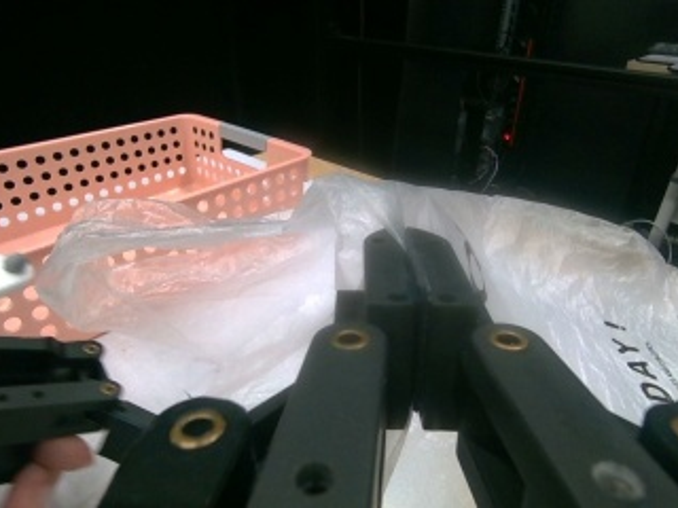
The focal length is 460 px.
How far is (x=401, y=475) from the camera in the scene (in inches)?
8.76

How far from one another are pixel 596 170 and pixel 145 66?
1.504 metres

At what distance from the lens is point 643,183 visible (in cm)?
145.3

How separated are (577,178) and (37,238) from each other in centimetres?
176.3

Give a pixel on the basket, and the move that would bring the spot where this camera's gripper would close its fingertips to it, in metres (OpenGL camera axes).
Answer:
[77,168], offset (-0.275, 0.092, -0.360)

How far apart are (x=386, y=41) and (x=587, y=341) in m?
1.188

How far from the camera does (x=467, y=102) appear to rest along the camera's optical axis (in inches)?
70.59

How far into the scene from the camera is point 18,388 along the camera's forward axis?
0.550 ft

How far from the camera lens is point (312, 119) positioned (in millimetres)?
1539

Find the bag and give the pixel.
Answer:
(575, 276)

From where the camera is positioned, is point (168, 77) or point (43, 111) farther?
point (168, 77)

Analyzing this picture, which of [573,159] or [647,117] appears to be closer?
[647,117]

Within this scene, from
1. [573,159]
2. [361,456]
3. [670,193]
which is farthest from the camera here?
[573,159]

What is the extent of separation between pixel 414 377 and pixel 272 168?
1.063 ft

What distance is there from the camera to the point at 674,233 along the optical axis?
1441mm

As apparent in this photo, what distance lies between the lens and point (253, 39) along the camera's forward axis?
1.328 m

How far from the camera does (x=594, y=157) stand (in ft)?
5.351

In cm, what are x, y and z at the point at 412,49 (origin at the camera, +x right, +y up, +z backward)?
(19.2, 53.3, -118.8)

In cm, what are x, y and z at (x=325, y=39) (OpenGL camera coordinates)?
(-4.0, 65.3, -139.8)
